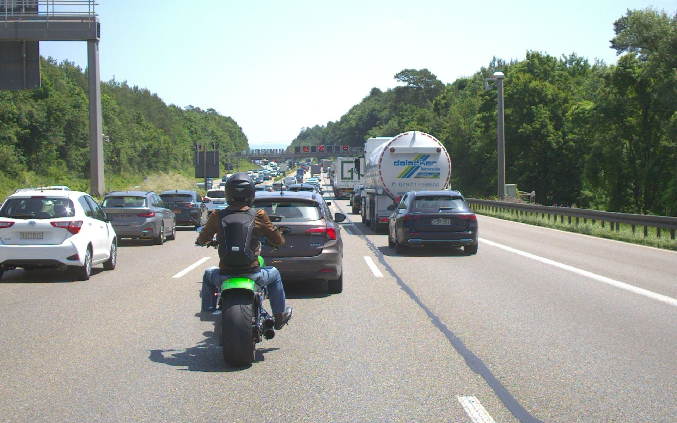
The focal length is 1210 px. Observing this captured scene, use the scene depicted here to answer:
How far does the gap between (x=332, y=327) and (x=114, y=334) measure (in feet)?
8.05

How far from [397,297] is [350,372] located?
688 cm

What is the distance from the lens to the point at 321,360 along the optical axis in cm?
1102

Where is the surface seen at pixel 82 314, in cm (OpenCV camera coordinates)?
(-311, 131, 1481)

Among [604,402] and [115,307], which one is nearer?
[604,402]

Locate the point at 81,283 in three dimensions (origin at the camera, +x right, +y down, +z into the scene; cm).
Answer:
(-412, 122, 1954)

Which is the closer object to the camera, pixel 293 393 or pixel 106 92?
pixel 293 393

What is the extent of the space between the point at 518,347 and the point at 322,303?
468 cm

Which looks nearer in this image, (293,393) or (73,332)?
(293,393)

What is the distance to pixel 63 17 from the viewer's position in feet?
144

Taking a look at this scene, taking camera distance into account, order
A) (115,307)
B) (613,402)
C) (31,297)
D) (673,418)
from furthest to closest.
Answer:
(31,297)
(115,307)
(613,402)
(673,418)

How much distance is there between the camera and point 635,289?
1857 centimetres

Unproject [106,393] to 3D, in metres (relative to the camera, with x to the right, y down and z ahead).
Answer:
(-1.74, 1.41, 9.18)

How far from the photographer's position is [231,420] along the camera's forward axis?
8064mm

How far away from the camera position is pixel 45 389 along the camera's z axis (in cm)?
926

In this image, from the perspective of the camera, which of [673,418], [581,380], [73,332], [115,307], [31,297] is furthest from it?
[31,297]

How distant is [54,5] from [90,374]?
36.8 metres

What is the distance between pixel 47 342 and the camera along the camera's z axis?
12.1m

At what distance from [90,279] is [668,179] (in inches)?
2247

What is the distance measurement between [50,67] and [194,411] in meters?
38.6

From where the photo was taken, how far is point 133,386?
30.9ft

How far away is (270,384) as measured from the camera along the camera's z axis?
31.5ft

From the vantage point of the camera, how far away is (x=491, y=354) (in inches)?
446
